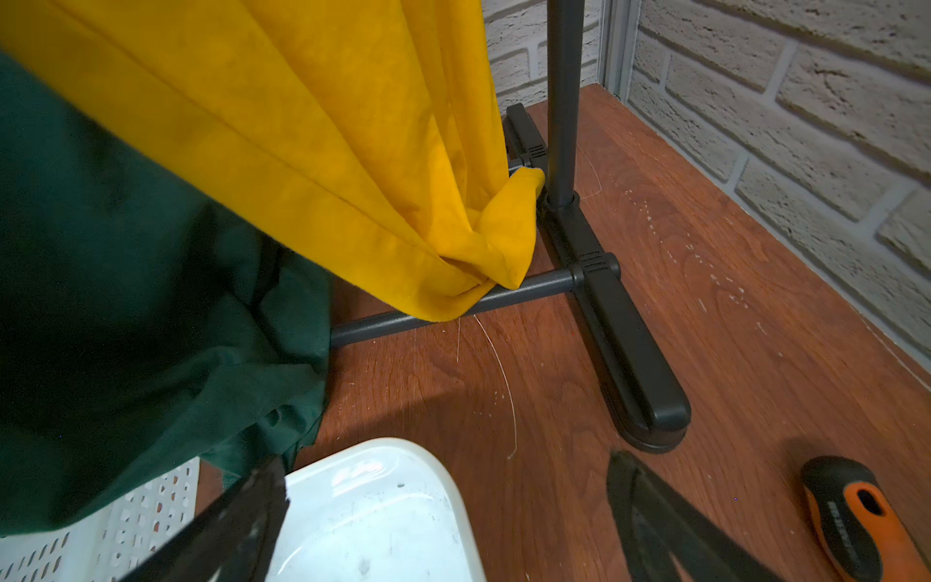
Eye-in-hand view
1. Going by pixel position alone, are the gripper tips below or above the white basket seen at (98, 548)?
above
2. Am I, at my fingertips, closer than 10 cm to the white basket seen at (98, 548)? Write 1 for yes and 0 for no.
0
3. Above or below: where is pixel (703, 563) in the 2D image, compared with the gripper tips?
below
